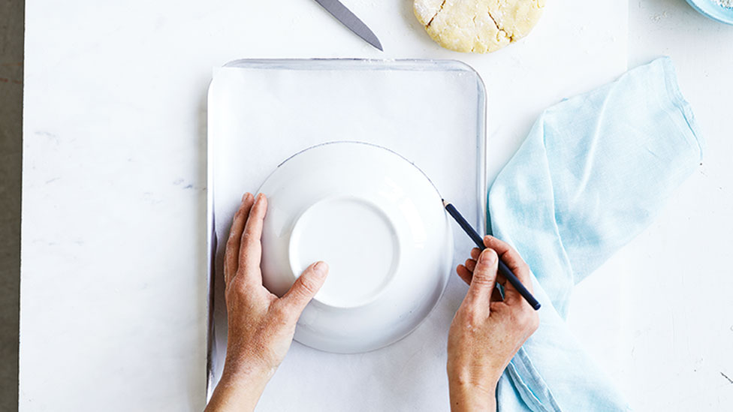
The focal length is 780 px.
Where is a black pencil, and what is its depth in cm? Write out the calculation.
Pixel: (482, 247)
Edge pixels: (443, 199), (538, 308)
Span in the image = sqrt((538 - 443)^2 + (308 - 199)^2) = 145 px
Real span: about 15.3 cm
Distance = focal length * real span / span in the image = 780 * 15.3 / 145 = 82.3 cm
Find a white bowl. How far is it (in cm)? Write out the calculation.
Pixel: (357, 244)
Edge pixels: (321, 145), (391, 341)
Span in the image = sqrt((391 - 321)^2 + (341 - 145)^2) = 208 px
Real span: about 21.8 cm
Distance = focal length * real span / span in the image = 780 * 21.8 / 208 = 81.8 cm
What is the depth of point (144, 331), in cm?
88.0
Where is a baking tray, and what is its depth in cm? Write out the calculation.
Pixel: (324, 115)
Edge pixels: (209, 395), (393, 61)
Span in the image = sqrt((393 - 209)^2 + (395 - 61)^2) = 381 px
Real span: about 42.7 cm
Distance = focal length * real span / span in the image = 780 * 42.7 / 381 = 87.4 cm
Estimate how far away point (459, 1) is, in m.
0.867
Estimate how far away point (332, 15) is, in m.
0.884
